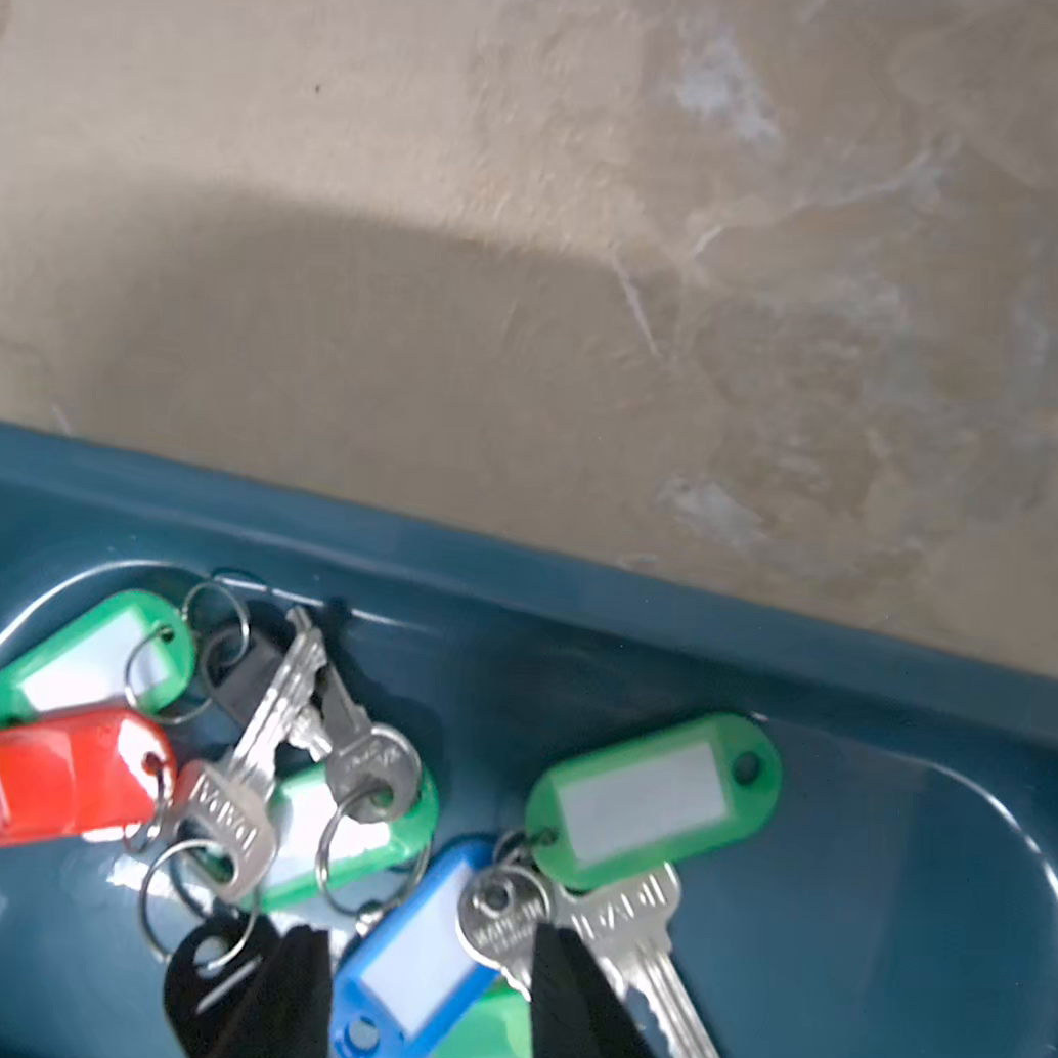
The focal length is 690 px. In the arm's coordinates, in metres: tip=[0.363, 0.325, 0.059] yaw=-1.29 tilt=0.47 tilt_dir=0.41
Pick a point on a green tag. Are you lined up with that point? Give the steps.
Green tag: pixel (655, 798)
Going straight down, the gripper lands at: (447, 860)
Offset right in the image ≈ 0.038 m
Offset up in the image ≈ 0.014 m
Image right, in the arm's axes = (cos(yaw), sin(yaw)) = (cos(-1.29), sin(-1.29)) = (0.277, -0.961)
Image up, in the arm's axes = (-sin(yaw), cos(yaw)) = (0.961, 0.277)
Move = offset right × image right + offset up × image up = 0.038 × (0.277, -0.961) + 0.014 × (0.961, 0.277) = (0.024, -0.033) m
New position = tip + move = (0.363, 0.325) + (0.024, -0.033) = (0.387, 0.292) m
Length of the move = √(0.024² + (-0.033)²) = 0.041 m
Lined up (within 0.02 m)? 0.041 ≥ 0.02, so no
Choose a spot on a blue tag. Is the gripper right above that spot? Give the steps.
Blue tag: pixel (407, 984)
Going straight down, the gripper lands at: (447, 860)
Offset right in the image ≈ -0.008 m
Offset up in the image ≈ -0.023 m
Image right, in the arm's axes = (cos(yaw), sin(yaw)) = (cos(-1.29), sin(-1.29)) = (0.277, -0.961)
Image up, in the arm's axes = (-sin(yaw), cos(yaw)) = (0.961, 0.277)
Move = offset right × image right + offset up × image up = -0.008 × (0.277, -0.961) + (-0.023) × (0.961, 0.277) = (-0.024, 0.001) m
New position = tip + move = (0.363, 0.325) + (-0.024, 0.001) = (0.339, 0.326) m
Length of the move = √((-0.024)² + 0.001²) = 0.024 m
Lined up (within 0.02 m)? 0.024 ≥ 0.02, so no
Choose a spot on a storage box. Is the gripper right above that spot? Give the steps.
Storage box: pixel (201, 486)
Going straight down, the gripper lands at: (447, 860)
Offset right in the image ≈ -0.023 m
Offset up in the image ≈ 0.060 m
Image right, in the arm's axes = (cos(yaw), sin(yaw)) = (cos(-1.29), sin(-1.29)) = (0.277, -0.961)
Image up, in the arm's axes = (-sin(yaw), cos(yaw)) = (0.961, 0.277)
Move = offset right × image right + offset up × image up = -0.023 × (0.277, -0.961) + 0.060 × (0.961, 0.277) = (0.051, 0.039) m
New position = tip + move = (0.363, 0.325) + (0.051, 0.039) = (0.414, 0.364) m
Length of the move = √(0.051² + 0.039²) = 0.064 m
Lined up (within 0.02 m)? 0.064 ≥ 0.02, so no
